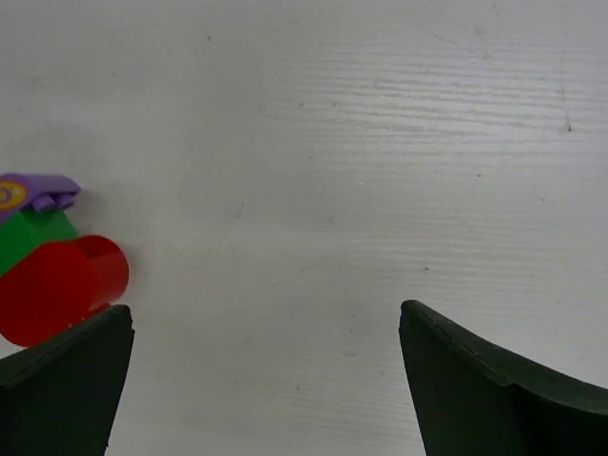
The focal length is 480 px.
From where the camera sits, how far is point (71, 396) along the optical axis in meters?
0.101

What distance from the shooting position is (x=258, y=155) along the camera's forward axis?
0.874 feet

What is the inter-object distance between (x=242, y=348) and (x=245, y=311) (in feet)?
0.074

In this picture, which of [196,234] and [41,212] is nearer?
[41,212]

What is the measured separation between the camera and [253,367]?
0.275 m

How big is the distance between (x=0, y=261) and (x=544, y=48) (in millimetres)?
286

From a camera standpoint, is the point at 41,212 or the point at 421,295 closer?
the point at 41,212

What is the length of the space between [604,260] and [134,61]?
0.277m

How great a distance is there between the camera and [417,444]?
10.51 inches

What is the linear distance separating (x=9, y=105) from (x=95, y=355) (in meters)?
0.235

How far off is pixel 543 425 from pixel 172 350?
9.65 inches

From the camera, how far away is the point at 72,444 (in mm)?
101

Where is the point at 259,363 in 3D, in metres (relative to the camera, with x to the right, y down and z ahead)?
(-0.026, 0.080, 0.274)

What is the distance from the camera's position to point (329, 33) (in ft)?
0.847

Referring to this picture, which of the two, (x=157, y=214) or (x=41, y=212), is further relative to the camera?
(x=157, y=214)

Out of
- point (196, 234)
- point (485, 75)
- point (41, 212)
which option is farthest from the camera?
point (196, 234)

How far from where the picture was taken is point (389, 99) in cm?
25.7

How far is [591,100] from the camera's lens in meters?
0.246

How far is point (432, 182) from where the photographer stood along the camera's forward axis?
257 mm

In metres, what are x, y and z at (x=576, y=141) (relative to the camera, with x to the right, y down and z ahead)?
(0.138, -0.044, 0.248)

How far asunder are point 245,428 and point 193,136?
0.175m

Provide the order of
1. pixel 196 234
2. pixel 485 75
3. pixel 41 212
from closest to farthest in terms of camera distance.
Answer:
pixel 41 212 → pixel 485 75 → pixel 196 234

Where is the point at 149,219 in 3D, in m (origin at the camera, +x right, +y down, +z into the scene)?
(-0.091, -0.005, 0.276)
